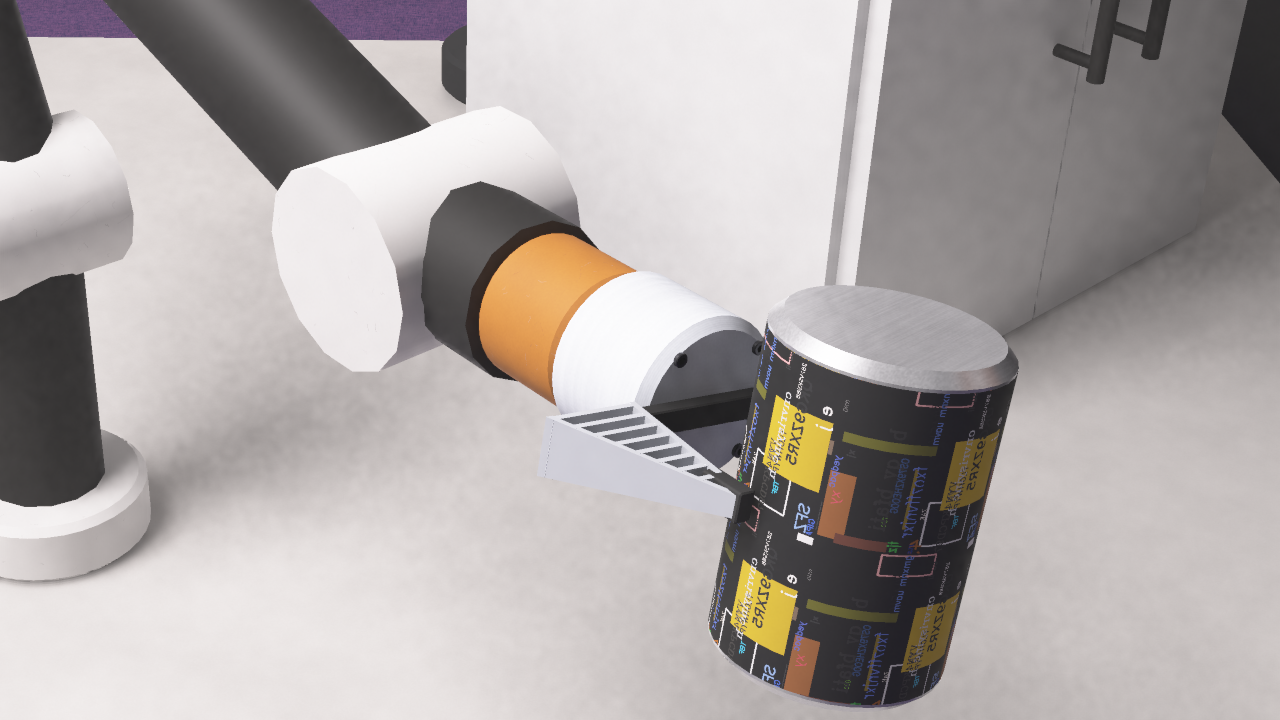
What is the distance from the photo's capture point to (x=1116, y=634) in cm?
105.0

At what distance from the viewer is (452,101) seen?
1.576m

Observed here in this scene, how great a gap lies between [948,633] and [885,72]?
54.5 cm

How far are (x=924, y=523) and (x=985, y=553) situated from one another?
559mm

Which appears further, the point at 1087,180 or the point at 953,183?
the point at 1087,180

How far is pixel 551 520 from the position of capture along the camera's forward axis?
1109 millimetres

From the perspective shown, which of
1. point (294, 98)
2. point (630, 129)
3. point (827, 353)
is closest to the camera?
point (827, 353)

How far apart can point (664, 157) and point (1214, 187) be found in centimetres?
52.4

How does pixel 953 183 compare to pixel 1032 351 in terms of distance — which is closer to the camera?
pixel 953 183

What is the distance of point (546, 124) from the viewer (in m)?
1.284

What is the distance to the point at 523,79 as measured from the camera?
1286 mm

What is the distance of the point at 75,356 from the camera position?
1.006 meters

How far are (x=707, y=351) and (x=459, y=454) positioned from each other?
545 millimetres

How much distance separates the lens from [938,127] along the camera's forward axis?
114.2cm

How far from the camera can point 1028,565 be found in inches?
43.21

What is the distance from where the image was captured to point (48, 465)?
1.023 m

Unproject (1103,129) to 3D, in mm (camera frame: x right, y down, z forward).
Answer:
(301, -150, 1286)

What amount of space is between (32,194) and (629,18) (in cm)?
39.8

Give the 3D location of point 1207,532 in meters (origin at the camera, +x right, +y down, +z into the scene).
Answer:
(0.325, 0.099, 1.133)

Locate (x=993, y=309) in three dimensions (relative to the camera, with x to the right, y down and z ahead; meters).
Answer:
(0.228, -0.033, 1.280)

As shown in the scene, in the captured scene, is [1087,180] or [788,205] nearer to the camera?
[788,205]

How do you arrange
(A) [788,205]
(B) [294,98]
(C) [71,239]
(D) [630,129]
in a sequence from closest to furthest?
(B) [294,98]
(C) [71,239]
(A) [788,205]
(D) [630,129]

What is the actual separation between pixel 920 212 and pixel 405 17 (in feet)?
8.395
